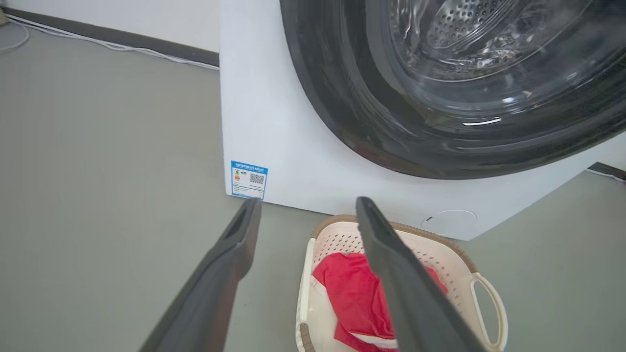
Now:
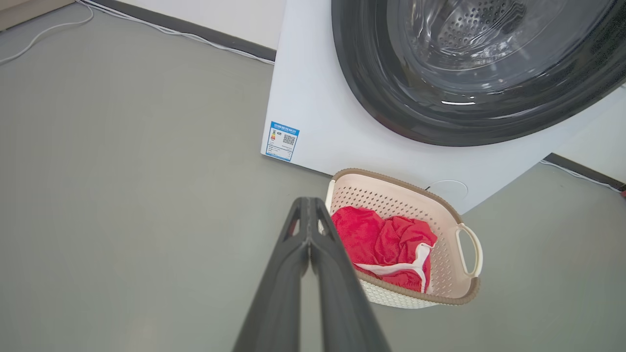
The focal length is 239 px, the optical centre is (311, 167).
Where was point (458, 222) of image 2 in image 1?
[473, 271]
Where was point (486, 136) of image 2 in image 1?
[502, 164]
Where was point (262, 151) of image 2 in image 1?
[227, 191]
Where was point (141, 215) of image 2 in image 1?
[73, 297]
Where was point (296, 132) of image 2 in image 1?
[264, 170]
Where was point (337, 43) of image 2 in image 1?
[296, 62]
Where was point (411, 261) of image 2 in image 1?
hidden
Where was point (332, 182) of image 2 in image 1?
[310, 240]
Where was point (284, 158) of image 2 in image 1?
[255, 197]
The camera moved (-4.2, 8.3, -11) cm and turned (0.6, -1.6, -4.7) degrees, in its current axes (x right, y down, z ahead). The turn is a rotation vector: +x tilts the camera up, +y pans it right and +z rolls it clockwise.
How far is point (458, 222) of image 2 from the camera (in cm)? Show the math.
Match in image 1: (473, 271)
Lens distortion: small
With the camera's turn undone = (473, 271) rotated by (-0.6, 1.6, 4.7) degrees = (474, 290)
Disparity in y = 290 - 222 = 68 px
Pixels from centre = 290 - 167 = 123 px
Depth = (focal length * move down - pixels from centre * move ahead) / disparity = (239 * 8.3 - 123 * (-11)) / 68 = (1983.7 - (-1353)) / 68 = 3336.7 / 68 = 49.1 cm
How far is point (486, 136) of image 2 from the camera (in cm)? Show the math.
Match in image 1: (502, 164)
Lens distortion: small
With the camera's turn undone = (502, 164) rotated by (-0.6, 1.6, 4.7) degrees = (513, 183)
Disparity in y = 183 - 136 = 47 px
Pixels from centre = 183 - 167 = 16 px
Depth = (focal length * move down - pixels from centre * move ahead) / disparity = (239 * 8.3 - 16 * (-11)) / 47 = (1983.7 - (-176)) / 47 = 2159.7 / 47 = 46.0 cm
